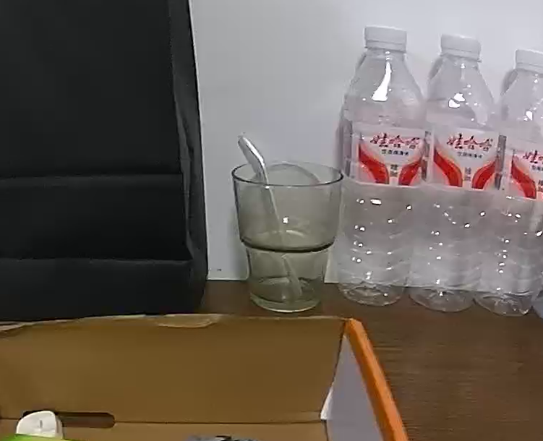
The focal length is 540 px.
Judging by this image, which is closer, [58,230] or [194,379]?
[194,379]

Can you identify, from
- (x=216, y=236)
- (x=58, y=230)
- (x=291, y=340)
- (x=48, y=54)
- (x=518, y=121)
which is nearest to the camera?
(x=291, y=340)

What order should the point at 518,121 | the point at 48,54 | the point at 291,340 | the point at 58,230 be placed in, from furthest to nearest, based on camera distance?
1. the point at 518,121
2. the point at 58,230
3. the point at 48,54
4. the point at 291,340

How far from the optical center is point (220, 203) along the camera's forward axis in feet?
1.530

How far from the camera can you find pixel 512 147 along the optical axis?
40.0 centimetres

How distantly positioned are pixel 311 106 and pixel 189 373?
10.22 inches

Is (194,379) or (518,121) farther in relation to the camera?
(518,121)

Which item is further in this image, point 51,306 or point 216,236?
point 216,236

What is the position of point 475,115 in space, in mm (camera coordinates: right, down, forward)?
(161, -90, 400)

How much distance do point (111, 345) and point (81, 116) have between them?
15.7 cm

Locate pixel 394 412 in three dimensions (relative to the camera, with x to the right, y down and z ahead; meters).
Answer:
(0.051, 0.074, 0.202)

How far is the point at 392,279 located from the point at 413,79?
165 mm

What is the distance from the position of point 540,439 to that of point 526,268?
17.8 centimetres

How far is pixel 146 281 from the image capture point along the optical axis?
0.369 metres

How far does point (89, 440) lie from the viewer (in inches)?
10.72

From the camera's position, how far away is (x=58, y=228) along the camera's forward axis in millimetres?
360

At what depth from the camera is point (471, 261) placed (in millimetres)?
435

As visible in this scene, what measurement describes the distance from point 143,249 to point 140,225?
18 millimetres

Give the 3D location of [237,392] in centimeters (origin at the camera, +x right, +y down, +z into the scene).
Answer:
(-1.8, 9.5, 28.6)

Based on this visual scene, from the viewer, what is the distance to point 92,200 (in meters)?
0.353

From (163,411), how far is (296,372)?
80 mm

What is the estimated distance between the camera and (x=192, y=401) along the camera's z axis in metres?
0.286

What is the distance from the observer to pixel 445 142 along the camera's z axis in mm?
398
